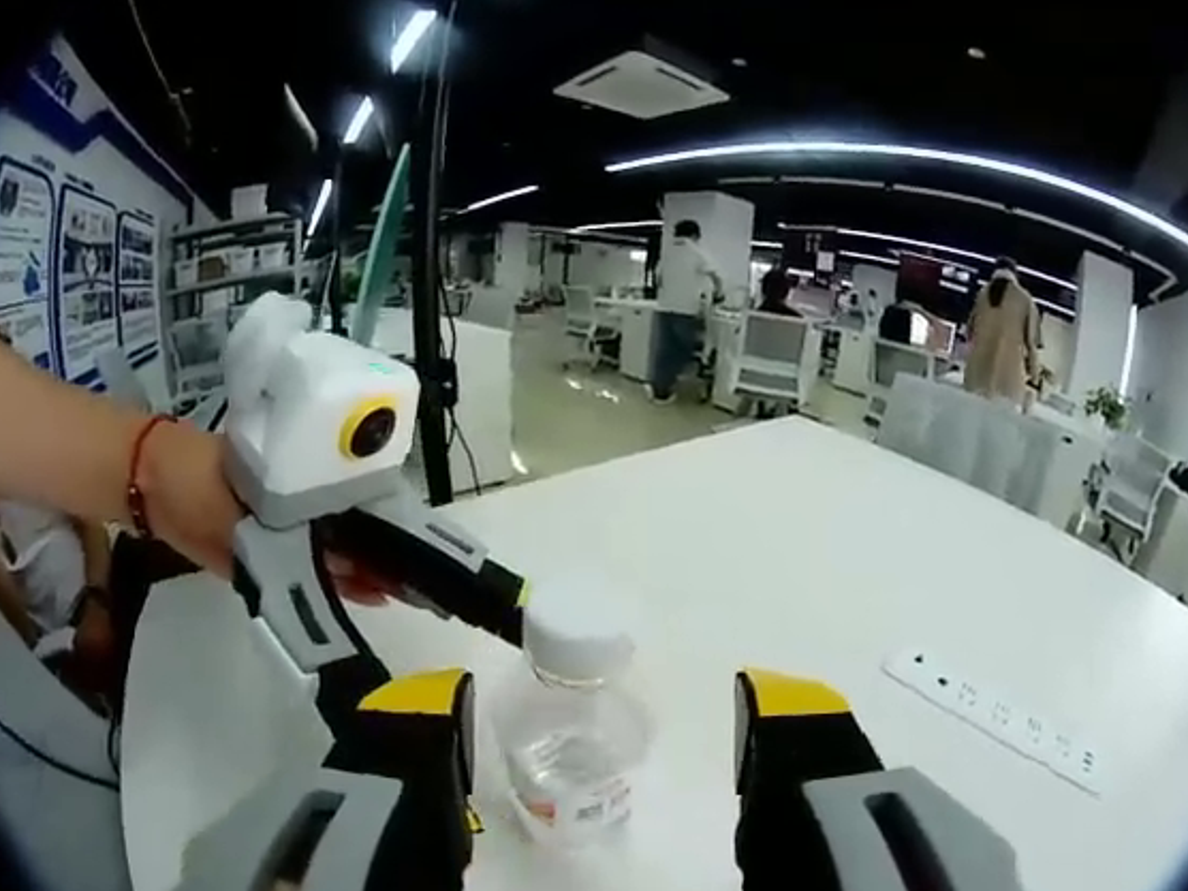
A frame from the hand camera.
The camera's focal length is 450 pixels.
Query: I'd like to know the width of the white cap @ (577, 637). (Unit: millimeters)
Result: 28
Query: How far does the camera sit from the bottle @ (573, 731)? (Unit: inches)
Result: 4.8
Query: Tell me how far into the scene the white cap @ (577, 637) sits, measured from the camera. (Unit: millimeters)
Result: 111
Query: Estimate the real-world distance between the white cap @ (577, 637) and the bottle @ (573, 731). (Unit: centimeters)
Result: 3.8
